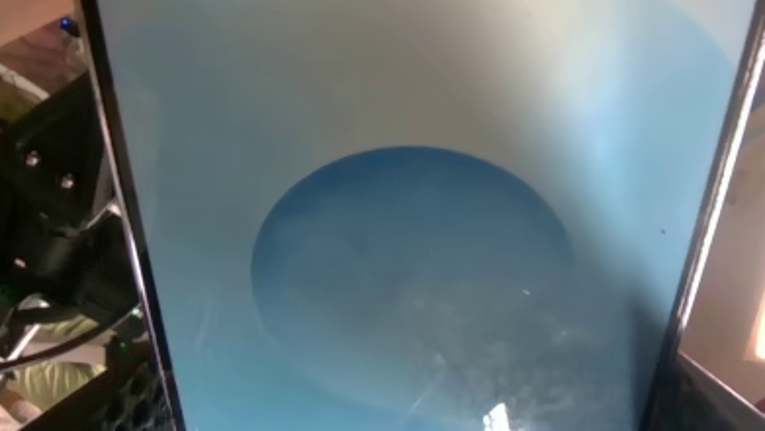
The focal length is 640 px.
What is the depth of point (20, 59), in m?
2.270
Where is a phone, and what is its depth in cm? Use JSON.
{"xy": [423, 83], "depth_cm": 6.7}
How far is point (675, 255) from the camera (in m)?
0.075
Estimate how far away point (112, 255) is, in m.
0.435
